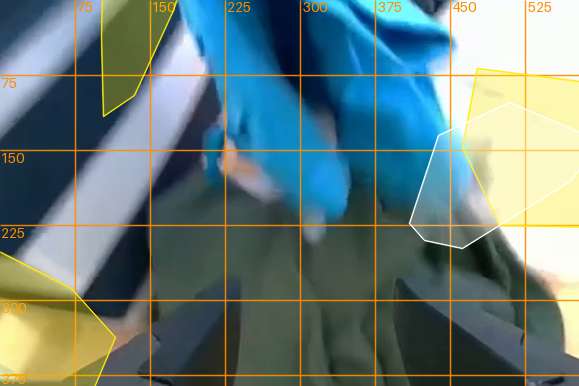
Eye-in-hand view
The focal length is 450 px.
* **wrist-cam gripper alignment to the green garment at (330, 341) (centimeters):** 2.6 to the right, 9.3 down
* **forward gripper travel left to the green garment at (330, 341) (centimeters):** 11.5
